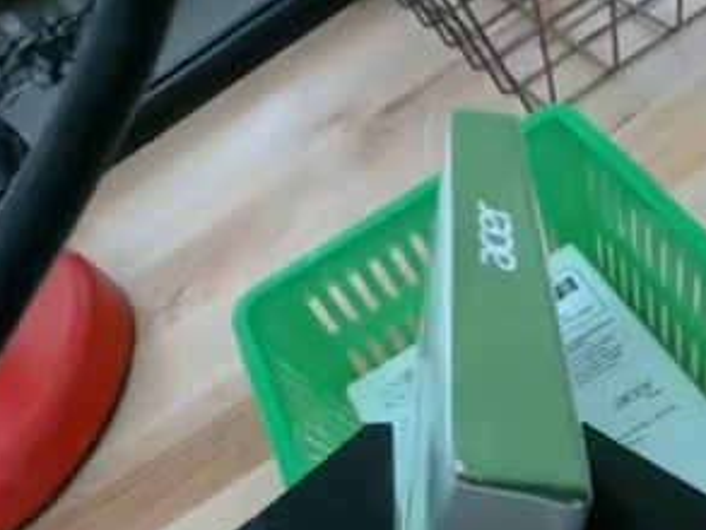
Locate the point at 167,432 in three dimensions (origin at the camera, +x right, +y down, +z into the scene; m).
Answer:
(-0.068, 0.063, 0.292)

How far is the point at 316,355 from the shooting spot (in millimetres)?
244

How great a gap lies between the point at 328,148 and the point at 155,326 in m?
0.109

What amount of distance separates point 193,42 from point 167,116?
0.164 ft

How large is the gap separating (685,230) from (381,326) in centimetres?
9.5

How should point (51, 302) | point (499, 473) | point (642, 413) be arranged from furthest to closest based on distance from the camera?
point (51, 302)
point (642, 413)
point (499, 473)

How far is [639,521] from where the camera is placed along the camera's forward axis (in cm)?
7.2

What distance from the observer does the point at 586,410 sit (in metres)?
0.214

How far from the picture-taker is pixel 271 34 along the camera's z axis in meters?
0.424

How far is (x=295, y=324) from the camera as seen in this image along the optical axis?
0.238 m

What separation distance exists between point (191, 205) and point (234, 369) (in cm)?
10.9

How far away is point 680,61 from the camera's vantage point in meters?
0.293

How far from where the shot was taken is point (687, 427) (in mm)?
198

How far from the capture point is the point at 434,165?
1.041ft

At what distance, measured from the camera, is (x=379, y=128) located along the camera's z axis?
0.349 metres

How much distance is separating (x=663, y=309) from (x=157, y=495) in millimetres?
181

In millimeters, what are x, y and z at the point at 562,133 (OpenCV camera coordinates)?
(61, -38, 226)

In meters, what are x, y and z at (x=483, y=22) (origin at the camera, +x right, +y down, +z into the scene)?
(0.060, -0.110, 0.360)

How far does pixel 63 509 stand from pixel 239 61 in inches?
9.61

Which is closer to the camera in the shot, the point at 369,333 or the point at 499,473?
the point at 499,473

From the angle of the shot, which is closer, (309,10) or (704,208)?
(704,208)

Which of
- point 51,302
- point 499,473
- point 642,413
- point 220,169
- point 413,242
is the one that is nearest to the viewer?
point 499,473

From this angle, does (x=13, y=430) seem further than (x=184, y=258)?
No
